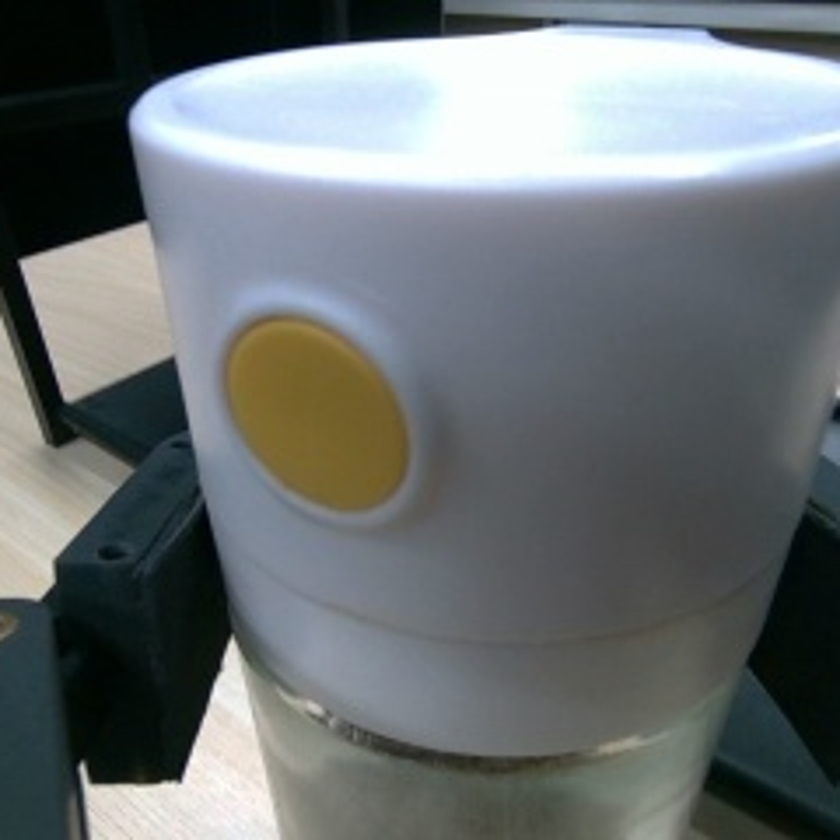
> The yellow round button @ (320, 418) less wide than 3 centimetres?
Yes.
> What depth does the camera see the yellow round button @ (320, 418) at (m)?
0.051 metres.
